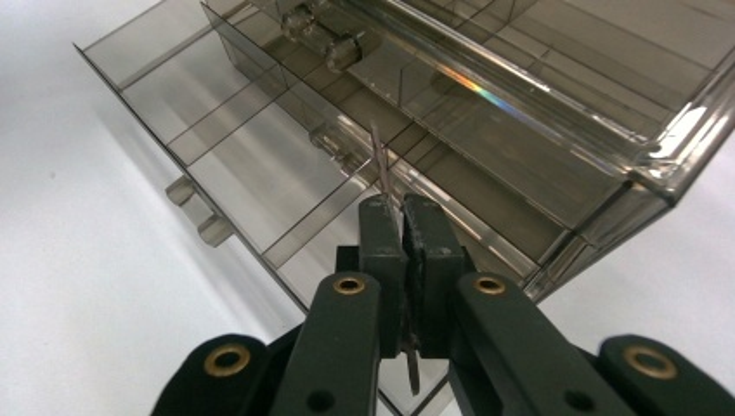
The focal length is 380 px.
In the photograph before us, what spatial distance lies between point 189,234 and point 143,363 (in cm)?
6.3

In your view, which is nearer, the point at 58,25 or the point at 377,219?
the point at 377,219

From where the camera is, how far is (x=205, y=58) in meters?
0.263

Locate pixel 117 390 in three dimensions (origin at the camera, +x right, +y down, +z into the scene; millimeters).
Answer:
(-108, 79, 161)

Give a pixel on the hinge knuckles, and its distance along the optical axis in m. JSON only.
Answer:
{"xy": [335, 45], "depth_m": 0.128}

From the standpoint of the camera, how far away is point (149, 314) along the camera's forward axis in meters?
0.177

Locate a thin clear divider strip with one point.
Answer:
[382, 169]

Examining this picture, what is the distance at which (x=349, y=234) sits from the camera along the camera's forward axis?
0.192m

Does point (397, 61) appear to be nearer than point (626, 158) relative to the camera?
No

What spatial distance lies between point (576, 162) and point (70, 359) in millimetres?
216

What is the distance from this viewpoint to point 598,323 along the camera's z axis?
0.165 meters

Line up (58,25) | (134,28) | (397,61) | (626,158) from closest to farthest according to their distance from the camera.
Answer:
(626,158), (397,61), (134,28), (58,25)

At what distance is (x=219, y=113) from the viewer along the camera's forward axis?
0.778ft

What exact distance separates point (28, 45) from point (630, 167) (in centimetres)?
38.3

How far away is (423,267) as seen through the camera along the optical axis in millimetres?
76

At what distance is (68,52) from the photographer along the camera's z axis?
0.273 metres

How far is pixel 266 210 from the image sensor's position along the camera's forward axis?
0.661 ft

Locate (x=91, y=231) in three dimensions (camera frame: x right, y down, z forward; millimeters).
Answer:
(-148, 13, 201)

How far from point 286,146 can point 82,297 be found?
0.420 ft
